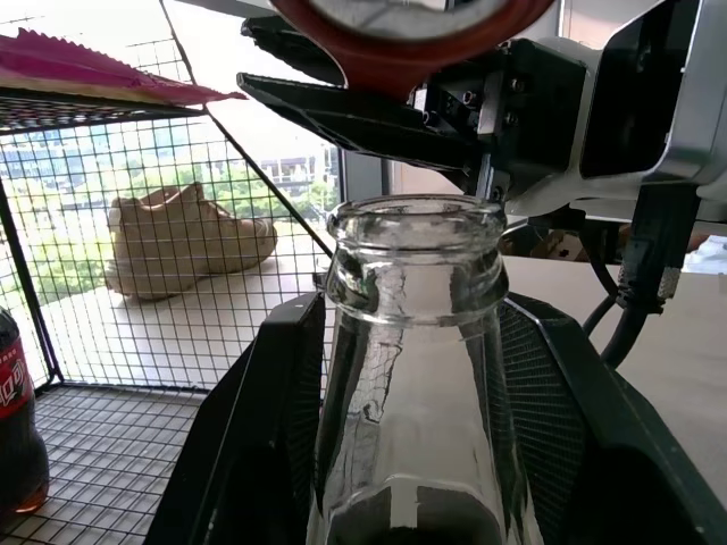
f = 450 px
Can you see whether the surface at (486, 296) or the surface at (482, 187) is farther from the camera?
A: the surface at (486, 296)
B: the surface at (482, 187)
B
Work out how far the surface at (568, 189) is from the camera's viewpoint.
A: 9.6 centimetres
B: 14.6 centimetres
B
Is the surface at (635, 293) nearer to the point the photo was taken from than the surface at (694, 125)?
A: Yes
B: No
B
What depth does the camera see the surface at (368, 93) at?
A: 12.3 centimetres
B: 2.9 centimetres
C: 25.5 centimetres
D: 5.9 centimetres
A
